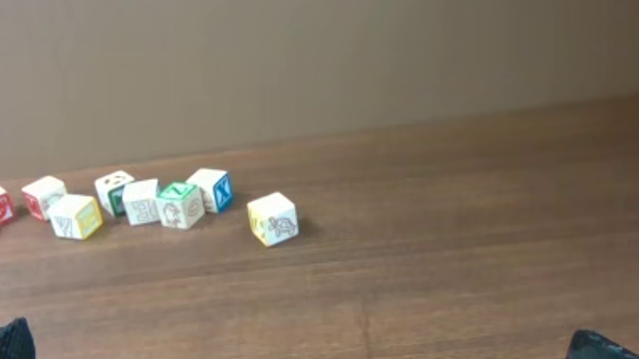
is the outline-printed cube seen at 180,205 thinner than 0.7in across
nope
Distance of the outline-printed cube seen at 180,205 relative to the whitish wooden cube seen at 274,215? In inches, please. Roughly is fine. Just the number.
4
Planning a pinch grasp: is the whitish wooden cube seen at 274,215 narrower than the 1.1in finger gap?
nope
how far away is the whitish wooden cube seen at 274,215 from the camera in this shot
In inches, please. Roughly is fine. Just the number.
18
